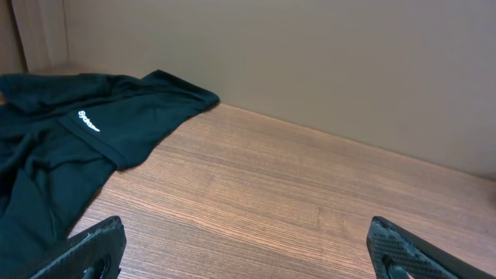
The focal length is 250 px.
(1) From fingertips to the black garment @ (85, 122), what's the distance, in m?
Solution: approximately 0.403 meters
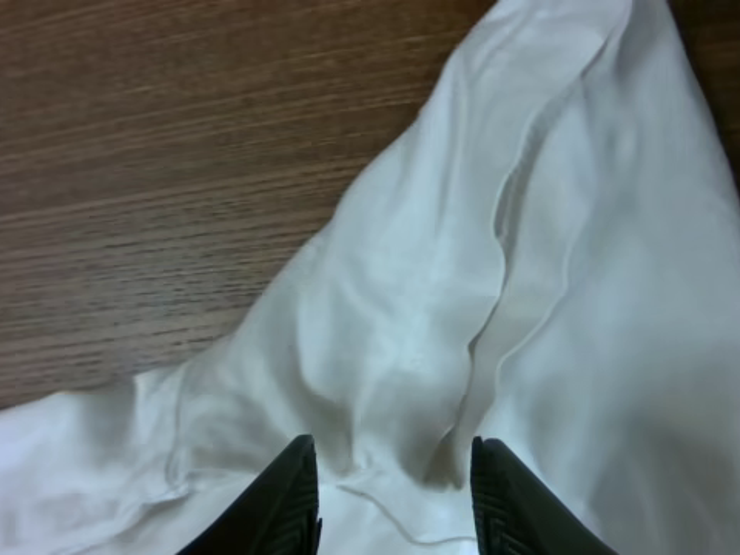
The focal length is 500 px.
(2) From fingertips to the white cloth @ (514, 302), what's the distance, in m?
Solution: approximately 0.050 meters
